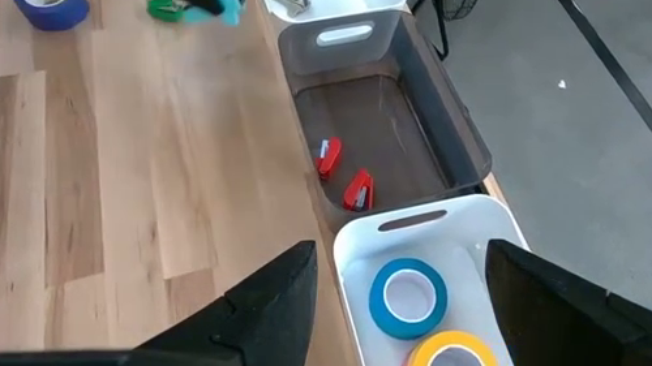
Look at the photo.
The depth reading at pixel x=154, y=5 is 48.5 cm.
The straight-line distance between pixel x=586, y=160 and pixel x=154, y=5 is 152.3 cm.
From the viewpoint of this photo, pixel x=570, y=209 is 137.6 cm away.
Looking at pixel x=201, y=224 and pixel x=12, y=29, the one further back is pixel x=12, y=29.
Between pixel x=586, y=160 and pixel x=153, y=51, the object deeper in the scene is pixel x=586, y=160.
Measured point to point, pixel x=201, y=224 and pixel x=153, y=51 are 21.5 cm apart.
